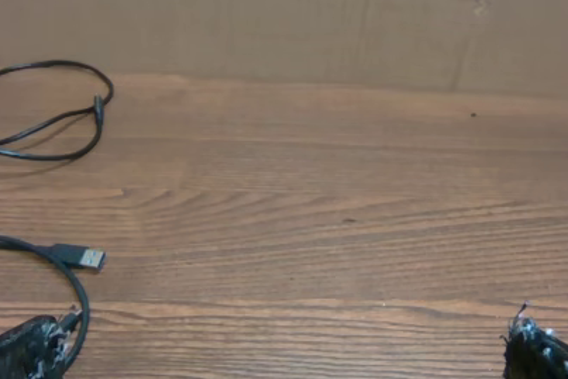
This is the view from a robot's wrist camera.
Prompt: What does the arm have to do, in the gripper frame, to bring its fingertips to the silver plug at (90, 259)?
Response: 140 mm left, 116 mm down, 191 mm forward

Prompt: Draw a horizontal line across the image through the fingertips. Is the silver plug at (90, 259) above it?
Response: yes

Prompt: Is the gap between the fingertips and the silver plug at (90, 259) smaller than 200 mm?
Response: no

